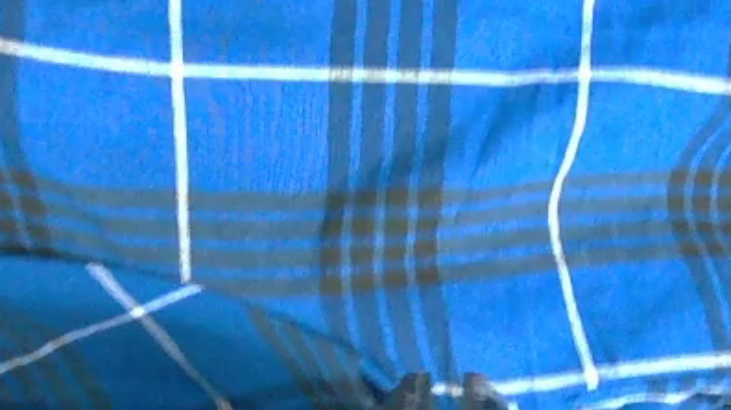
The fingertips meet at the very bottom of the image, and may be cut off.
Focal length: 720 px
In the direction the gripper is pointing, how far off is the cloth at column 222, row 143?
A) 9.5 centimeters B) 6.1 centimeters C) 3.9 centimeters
A) 9.5 centimeters
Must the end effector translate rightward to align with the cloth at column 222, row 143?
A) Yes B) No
B) No
